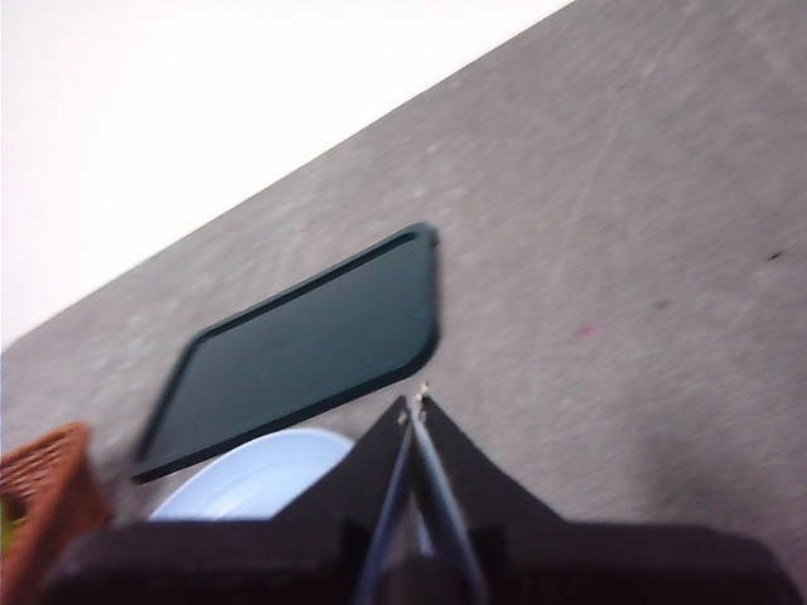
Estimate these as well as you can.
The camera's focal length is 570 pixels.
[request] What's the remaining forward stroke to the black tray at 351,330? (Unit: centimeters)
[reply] 25.4 centimeters.
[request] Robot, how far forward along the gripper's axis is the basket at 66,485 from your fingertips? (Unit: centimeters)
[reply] It's 18.0 centimeters.
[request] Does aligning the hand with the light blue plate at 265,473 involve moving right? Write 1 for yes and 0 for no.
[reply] 0
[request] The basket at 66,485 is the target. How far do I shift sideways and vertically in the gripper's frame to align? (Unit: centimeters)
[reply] The in-plane displacement from the gripper axis to the basket at 66,485 amounts to 21.2 centimeters left and 15.9 centimeters down.
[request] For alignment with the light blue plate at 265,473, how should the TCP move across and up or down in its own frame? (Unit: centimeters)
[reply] You'd move 8.5 centimeters left and 13.8 centimeters down.
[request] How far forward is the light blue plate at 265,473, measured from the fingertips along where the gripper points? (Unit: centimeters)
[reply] About 16.4 centimeters along the axis.
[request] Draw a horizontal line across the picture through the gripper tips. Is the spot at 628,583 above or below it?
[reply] In the picture, the spot at 628,583 is below the gripper tips.
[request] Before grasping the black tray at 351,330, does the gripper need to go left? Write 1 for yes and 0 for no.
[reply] 1
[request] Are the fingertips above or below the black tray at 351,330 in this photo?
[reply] The fingertips appear below the black tray at 351,330 in the photo.
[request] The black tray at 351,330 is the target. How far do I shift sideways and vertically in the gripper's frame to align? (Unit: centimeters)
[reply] The gripper should go 4.3 centimeters left and 8.9 centimeters down.
